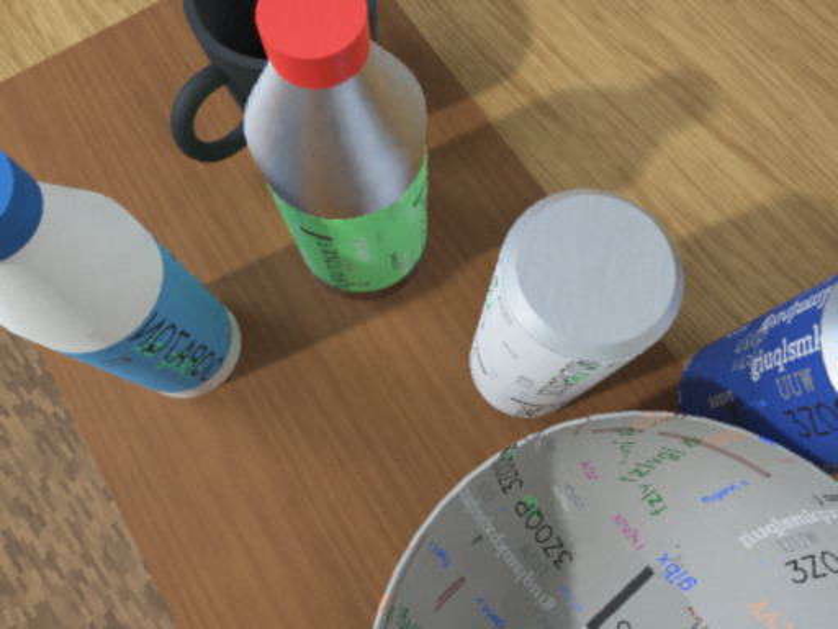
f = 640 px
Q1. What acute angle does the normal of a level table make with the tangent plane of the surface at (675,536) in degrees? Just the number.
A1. 51

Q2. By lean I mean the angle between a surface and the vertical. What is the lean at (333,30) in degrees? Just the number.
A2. 90

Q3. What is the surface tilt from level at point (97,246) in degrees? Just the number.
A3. 69

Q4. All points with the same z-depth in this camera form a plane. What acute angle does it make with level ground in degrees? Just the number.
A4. 16

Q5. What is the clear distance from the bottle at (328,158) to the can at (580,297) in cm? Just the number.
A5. 4.3

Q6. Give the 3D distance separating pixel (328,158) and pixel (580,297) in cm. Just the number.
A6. 8.9

